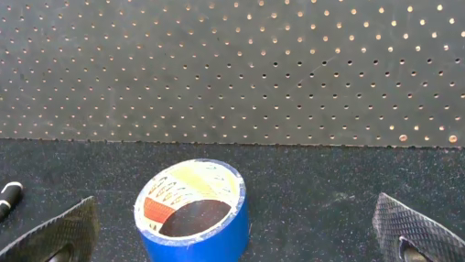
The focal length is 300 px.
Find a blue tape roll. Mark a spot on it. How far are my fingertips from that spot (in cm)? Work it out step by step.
Where the fingertips would meet: at (237, 199), depth ≈ 9.9 cm
Blue tape roll: at (210, 249), depth ≈ 21.4 cm
Forward = object depth - fingertip depth = 21.4 - 9.9 = 11.5 cm
Right of the fingertips ≈ -1.8 cm
Down from the fingertips ≈ 7.1 cm
Distance = sqrt(forward^2 + right^2 + down^2) = sqrt(11.5^2 + (-1.8)^2 + 7.1^2) = 13.6 cm
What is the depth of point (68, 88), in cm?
38.1
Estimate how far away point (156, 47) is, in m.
0.337
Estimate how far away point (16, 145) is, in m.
0.420
